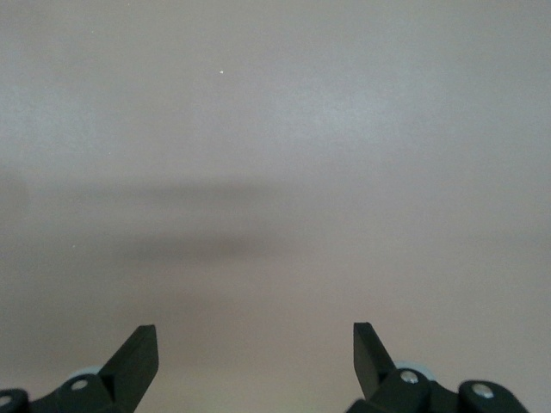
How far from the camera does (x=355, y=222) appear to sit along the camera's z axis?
0.56 meters

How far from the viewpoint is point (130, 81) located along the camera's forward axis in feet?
1.71

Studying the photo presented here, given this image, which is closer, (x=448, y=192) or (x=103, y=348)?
(x=448, y=192)

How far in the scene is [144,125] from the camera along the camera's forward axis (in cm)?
53.3

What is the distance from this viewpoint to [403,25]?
497mm

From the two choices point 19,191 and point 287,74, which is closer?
point 287,74

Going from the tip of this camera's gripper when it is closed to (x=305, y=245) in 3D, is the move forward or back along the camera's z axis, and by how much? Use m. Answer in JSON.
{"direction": "forward", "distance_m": 0.406}

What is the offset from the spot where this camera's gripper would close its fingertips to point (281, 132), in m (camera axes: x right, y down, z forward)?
(0.018, -0.180, 0.369)

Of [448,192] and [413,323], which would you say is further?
[413,323]

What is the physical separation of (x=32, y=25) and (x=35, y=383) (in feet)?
2.05

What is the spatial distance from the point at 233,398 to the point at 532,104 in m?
0.72

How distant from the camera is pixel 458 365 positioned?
60.7cm

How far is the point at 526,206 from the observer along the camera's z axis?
54.8 cm

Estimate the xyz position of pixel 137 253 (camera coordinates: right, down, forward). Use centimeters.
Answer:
(-24.4, 7.9, 57.6)

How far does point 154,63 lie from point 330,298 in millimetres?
484

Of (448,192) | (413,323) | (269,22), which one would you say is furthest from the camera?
(413,323)

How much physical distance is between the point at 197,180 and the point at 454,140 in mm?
420

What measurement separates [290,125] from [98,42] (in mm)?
322

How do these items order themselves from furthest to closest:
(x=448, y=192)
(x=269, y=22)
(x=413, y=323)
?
(x=413, y=323)
(x=448, y=192)
(x=269, y=22)

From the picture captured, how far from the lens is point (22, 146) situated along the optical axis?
21.33 inches

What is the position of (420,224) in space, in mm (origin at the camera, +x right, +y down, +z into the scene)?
(240, 29, 559)

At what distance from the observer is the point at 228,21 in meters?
0.50

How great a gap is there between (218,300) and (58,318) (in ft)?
0.97

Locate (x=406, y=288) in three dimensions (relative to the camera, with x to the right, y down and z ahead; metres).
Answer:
(0.226, 0.142, 0.581)

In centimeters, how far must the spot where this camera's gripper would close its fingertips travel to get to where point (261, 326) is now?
46.3

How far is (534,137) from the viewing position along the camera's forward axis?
0.53 meters

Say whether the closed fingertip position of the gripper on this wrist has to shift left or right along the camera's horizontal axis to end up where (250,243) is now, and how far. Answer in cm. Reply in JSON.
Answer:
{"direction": "left", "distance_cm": 3.5}
